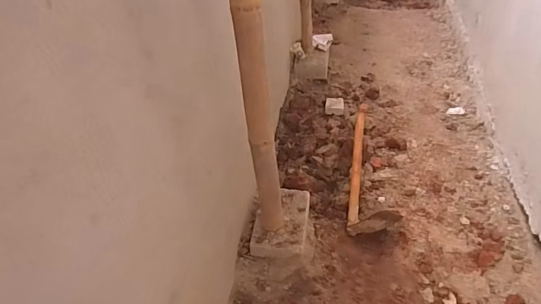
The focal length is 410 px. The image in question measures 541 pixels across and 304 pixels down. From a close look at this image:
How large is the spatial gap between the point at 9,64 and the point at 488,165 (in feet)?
6.659

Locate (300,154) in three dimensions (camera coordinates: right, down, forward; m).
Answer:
(0.155, 0.011, 2.091)

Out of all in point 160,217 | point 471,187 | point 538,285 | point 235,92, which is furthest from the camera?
point 471,187

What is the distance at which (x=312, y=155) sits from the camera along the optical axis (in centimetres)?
209.6

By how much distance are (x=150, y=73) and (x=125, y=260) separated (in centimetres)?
37.5

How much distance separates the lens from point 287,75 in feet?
8.214

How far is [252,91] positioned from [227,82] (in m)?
0.087

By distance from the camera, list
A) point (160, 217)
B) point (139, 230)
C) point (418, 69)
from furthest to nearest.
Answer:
1. point (418, 69)
2. point (160, 217)
3. point (139, 230)

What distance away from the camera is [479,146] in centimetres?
206.0

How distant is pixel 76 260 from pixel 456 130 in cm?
204.7

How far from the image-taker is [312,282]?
5.256ft

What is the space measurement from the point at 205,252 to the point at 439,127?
156.1 cm

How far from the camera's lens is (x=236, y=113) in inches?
50.29

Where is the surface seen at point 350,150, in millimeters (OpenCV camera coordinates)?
(397, -7, 2012)

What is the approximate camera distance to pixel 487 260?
5.243 ft

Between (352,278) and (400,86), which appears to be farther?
(400,86)

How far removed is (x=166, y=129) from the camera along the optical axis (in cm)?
90.0

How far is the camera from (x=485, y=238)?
1663 mm

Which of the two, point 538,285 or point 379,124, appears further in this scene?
point 379,124

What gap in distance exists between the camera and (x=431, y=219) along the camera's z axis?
174.8cm

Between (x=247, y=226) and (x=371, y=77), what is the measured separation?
1.460 meters

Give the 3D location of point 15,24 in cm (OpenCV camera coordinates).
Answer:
(-29.3, -14.7, 46.5)

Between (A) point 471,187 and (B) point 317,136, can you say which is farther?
(B) point 317,136
